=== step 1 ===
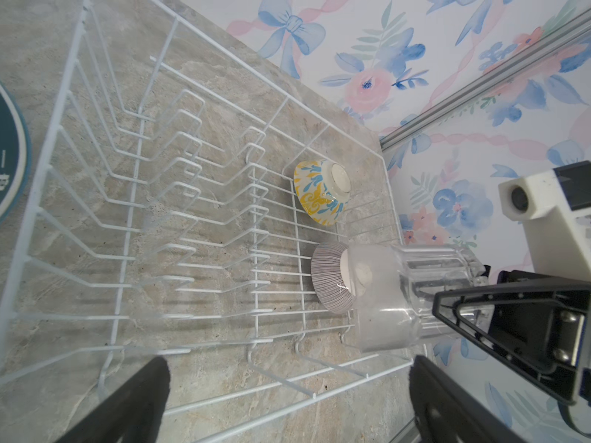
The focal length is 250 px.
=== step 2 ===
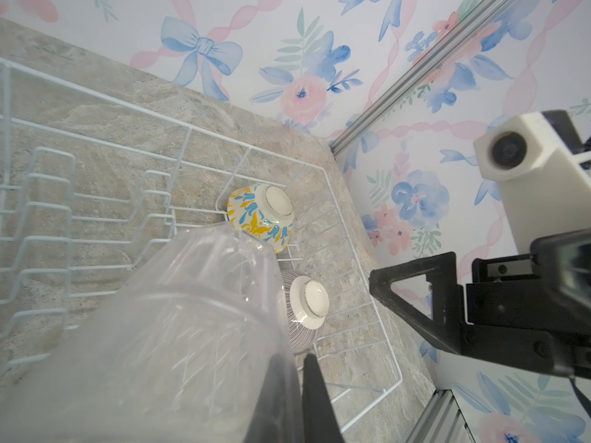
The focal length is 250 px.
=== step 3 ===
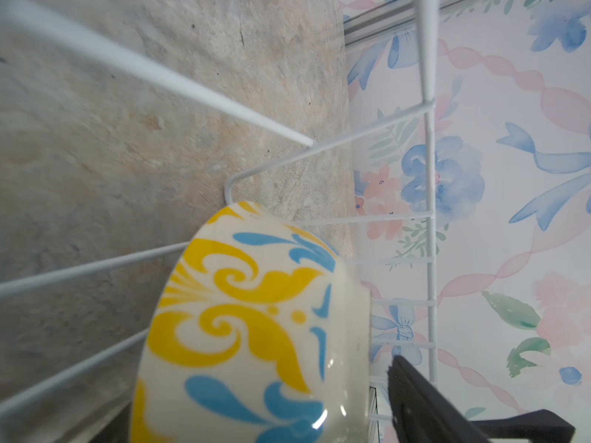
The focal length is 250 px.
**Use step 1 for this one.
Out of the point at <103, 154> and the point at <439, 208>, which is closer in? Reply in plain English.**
Of the point at <103, 154> and the point at <439, 208>, the lower depth value goes to the point at <103, 154>.

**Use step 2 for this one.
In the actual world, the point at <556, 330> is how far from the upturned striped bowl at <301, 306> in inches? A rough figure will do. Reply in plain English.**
The segment joining the point at <556, 330> and the upturned striped bowl at <301, 306> has a length of 9 inches.

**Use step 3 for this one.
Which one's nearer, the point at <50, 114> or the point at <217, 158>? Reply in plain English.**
Checking the point at <50, 114> against the point at <217, 158>, the one with less depth is the point at <50, 114>.

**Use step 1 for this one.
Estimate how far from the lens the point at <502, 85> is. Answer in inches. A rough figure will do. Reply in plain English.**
The distance from the camera to the point at <502, 85> is 26 inches.

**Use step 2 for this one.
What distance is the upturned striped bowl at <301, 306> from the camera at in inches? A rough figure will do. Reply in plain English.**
Seen from the camera, the upturned striped bowl at <301, 306> lies at a depth of 13 inches.

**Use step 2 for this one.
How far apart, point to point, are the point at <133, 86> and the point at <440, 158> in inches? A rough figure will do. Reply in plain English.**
The segment joining the point at <133, 86> and the point at <440, 158> has a length of 27 inches.

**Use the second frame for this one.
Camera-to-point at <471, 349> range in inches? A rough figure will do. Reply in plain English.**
In camera coordinates, the point at <471, 349> has a depth of 7 inches.

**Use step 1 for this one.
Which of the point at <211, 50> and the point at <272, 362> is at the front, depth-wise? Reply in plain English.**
Comparing the point at <211, 50> and the point at <272, 362>, the smaller distance from the camera belongs to the point at <272, 362>.

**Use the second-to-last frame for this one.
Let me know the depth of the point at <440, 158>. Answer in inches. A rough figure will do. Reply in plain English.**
The depth of the point at <440, 158> is 26 inches.

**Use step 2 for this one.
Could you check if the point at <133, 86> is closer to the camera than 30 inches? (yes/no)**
yes

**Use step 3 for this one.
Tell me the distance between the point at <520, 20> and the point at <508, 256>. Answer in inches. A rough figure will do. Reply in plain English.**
The distance separating the point at <520, 20> and the point at <508, 256> is roughly 14 inches.

